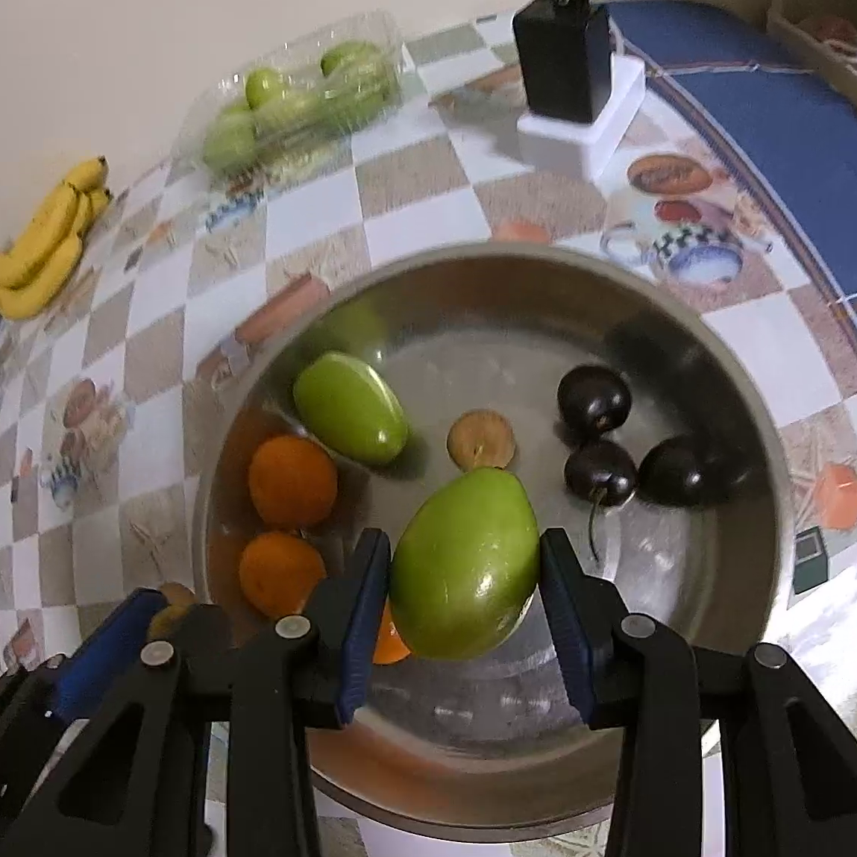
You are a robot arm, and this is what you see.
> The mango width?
Approximately 0.036m
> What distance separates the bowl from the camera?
Approximately 0.141m
